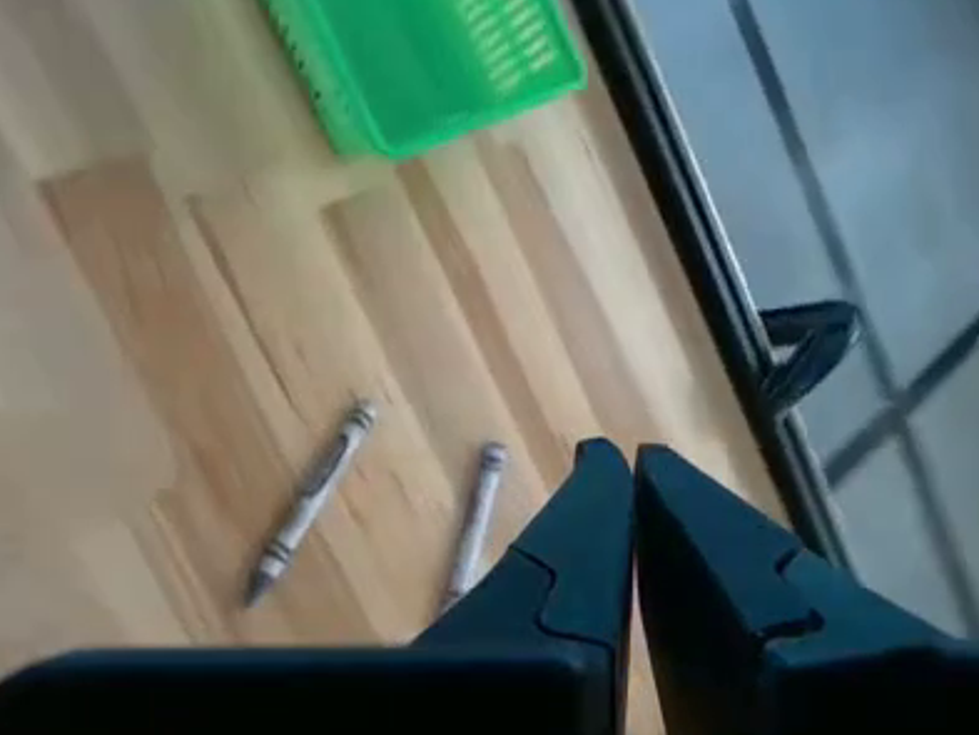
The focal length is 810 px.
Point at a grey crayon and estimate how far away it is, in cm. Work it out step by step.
Location: (330, 467)
Opposite edges: (246, 607), (370, 402)
Size in pixels = sqrt((370 - 246)**2 + (607 - 402)**2) = 240 px
Actual size ~ 9.2 cm
Distance = focal length * actual size / size in pixels = 810 * 9.2 / 240 = 31.0 cm
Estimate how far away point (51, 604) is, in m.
0.271
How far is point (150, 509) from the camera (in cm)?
29.2
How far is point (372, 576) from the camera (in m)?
0.338
